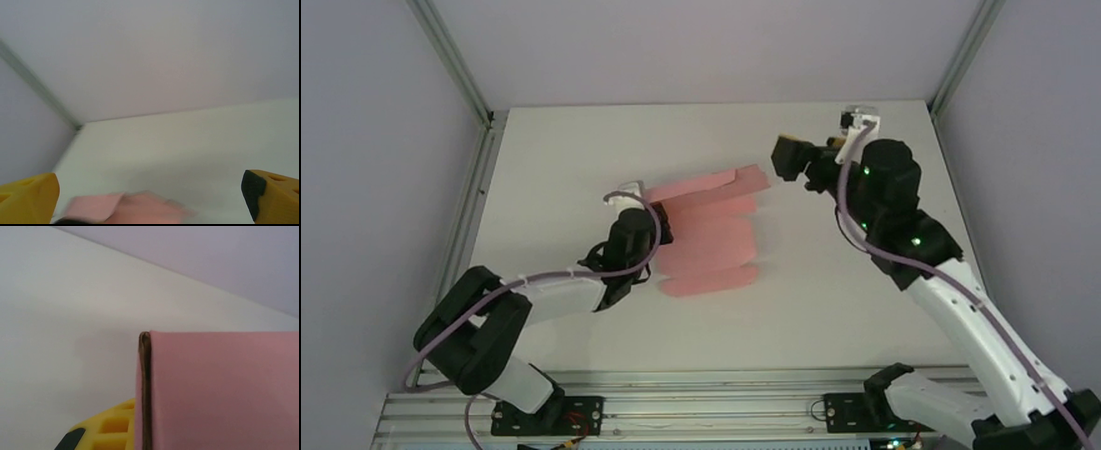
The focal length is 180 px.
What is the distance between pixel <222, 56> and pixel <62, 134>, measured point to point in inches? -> roughly 28.1 in
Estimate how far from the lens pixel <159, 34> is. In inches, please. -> roughly 18.5 in
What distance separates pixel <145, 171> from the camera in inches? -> roughly 21.0 in
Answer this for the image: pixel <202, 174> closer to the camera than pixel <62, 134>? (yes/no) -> yes
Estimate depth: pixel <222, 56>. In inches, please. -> roughly 18.5 in
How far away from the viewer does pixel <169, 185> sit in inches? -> roughly 18.6 in
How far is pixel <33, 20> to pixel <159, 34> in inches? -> roughly 14.7 in
